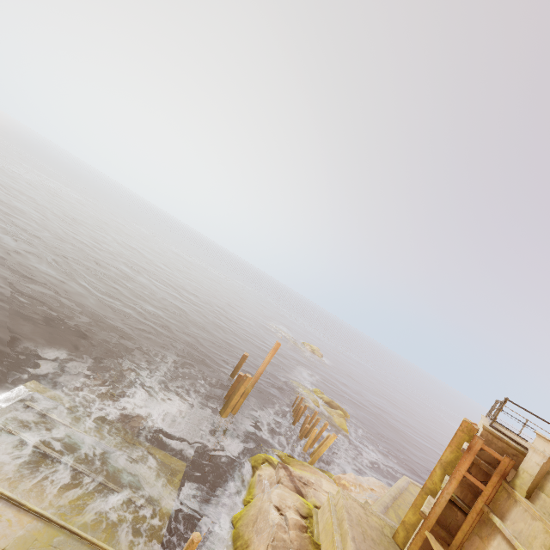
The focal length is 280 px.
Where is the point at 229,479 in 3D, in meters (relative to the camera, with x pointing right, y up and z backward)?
(-2.13, -9.64, -12.98)

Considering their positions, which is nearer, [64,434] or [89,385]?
[64,434]

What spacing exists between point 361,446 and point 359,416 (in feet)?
29.8

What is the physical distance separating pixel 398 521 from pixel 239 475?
7078 millimetres

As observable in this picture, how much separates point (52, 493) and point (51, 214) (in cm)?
4470

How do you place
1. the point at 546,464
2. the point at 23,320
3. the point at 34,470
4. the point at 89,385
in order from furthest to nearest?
the point at 23,320 > the point at 89,385 > the point at 34,470 > the point at 546,464

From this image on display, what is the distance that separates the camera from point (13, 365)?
12.1 meters

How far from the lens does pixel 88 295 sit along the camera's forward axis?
74.8ft

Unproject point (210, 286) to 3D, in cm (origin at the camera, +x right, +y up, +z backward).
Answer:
(-1433, -256, -6072)

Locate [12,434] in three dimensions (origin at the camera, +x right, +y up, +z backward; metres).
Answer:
(-8.20, -4.98, -8.59)

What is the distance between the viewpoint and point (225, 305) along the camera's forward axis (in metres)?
51.1

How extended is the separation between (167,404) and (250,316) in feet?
132

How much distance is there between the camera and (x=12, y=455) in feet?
26.6

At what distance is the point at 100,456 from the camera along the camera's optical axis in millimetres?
9664

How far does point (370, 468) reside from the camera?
2275 cm

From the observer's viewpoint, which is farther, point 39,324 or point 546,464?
point 39,324

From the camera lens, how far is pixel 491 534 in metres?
6.84

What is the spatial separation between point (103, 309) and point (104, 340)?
4.91m

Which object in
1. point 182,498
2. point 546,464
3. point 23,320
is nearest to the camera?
point 546,464

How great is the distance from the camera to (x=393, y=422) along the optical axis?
41.4 meters

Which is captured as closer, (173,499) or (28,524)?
(28,524)

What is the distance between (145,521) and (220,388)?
1246 centimetres

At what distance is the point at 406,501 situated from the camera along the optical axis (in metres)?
13.5
